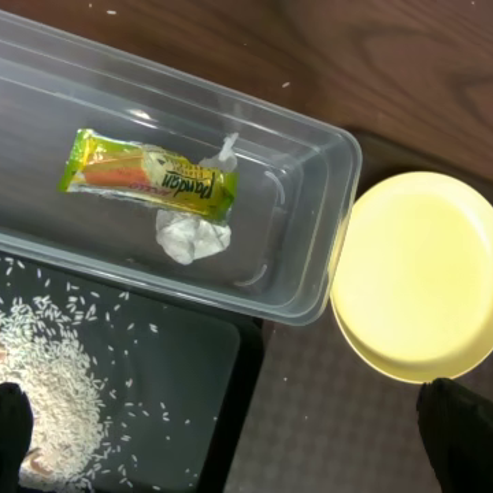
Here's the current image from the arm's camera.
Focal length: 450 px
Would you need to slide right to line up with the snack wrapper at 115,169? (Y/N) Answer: N
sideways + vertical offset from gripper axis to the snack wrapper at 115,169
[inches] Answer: 3.1 inches to the left, 0.9 inches down
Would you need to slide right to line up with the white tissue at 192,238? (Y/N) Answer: N
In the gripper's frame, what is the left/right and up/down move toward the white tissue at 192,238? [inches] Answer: 0.9 inches to the left, 3.0 inches down
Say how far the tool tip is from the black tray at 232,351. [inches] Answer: about 11.4 inches
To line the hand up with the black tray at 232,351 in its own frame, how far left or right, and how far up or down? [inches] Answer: 0.4 inches to the right, 6.8 inches down
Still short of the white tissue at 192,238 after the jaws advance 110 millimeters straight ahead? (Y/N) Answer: Y
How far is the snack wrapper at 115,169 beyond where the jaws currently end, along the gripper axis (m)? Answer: about 0.257 meters
